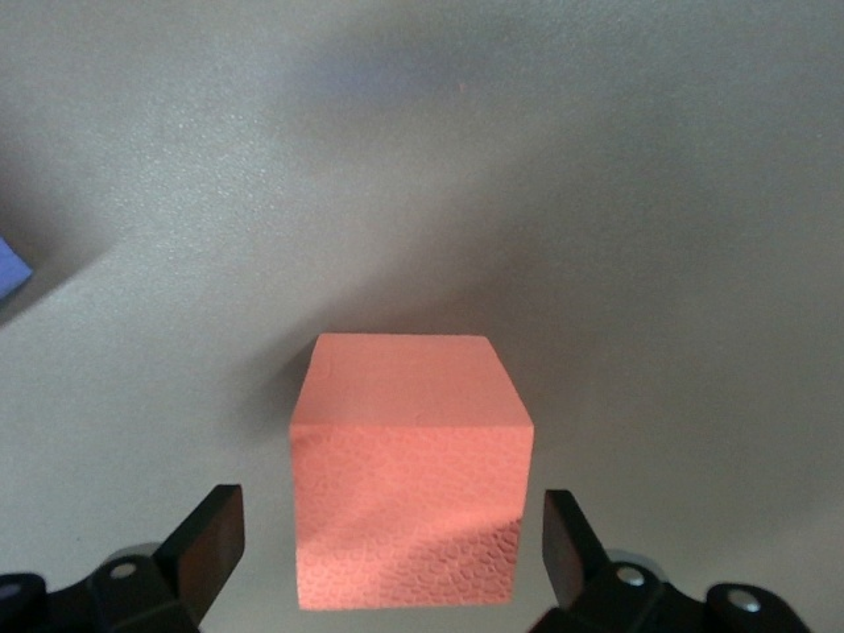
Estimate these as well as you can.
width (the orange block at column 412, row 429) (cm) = 5.6
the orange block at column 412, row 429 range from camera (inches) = 4.7
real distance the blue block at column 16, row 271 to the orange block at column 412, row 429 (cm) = 13.4
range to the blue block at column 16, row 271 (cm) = 15.6
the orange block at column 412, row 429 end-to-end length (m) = 0.080
